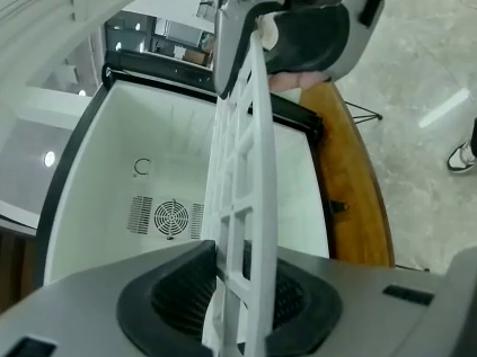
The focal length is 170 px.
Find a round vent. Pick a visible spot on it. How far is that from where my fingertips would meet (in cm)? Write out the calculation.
Where the fingertips would meet: pixel (236, 240), depth ~ 11.0 cm
Round vent: pixel (169, 217), depth ~ 39.9 cm
Forward = object depth - fingertip depth = 39.9 - 11.0 = 28.9 cm
Right of the fingertips ~ -14.3 cm
Down from the fingertips ~ 8.5 cm
Straight-line distance = sqrt(forward**2 + right**2 + down**2) = sqrt(28.9**2 + (-14.3)**2 + 8.5**2) = 33.3 cm
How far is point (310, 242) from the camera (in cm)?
30.8
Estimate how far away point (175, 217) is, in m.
0.404
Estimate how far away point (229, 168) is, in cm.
11.8
